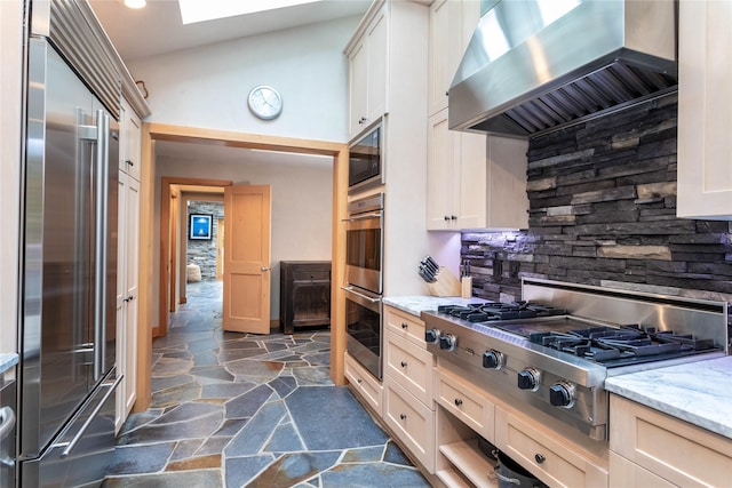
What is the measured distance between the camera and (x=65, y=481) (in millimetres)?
1421

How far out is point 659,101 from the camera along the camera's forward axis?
1.56m

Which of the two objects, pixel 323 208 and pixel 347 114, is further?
pixel 323 208

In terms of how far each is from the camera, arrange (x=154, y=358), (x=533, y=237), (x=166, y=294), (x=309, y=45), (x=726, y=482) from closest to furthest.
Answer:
1. (x=726, y=482)
2. (x=533, y=237)
3. (x=309, y=45)
4. (x=154, y=358)
5. (x=166, y=294)

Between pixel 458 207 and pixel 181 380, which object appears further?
pixel 181 380

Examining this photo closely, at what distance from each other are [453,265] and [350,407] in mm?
1368

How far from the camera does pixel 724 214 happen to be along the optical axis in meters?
1.10

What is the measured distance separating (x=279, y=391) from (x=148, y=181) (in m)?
2.01

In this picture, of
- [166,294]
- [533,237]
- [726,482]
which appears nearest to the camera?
[726,482]

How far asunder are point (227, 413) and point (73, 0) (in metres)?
2.65

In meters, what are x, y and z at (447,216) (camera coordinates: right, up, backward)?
(0.52, 0.17, -2.49)

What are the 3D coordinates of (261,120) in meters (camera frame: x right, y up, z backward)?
(-0.87, 1.02, -3.25)

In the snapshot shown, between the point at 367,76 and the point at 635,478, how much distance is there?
2.86 metres

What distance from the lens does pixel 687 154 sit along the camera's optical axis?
120 cm

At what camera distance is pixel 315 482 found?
2.11 meters

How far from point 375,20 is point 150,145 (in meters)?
1.93

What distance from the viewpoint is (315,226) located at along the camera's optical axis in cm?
604

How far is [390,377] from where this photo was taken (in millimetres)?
2506

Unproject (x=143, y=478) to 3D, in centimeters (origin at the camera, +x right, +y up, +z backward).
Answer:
(-120, -127, -212)

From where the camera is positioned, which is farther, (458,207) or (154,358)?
(154,358)

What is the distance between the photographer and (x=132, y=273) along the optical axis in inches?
108

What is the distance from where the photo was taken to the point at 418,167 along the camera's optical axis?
274 cm

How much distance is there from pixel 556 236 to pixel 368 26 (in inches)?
83.8
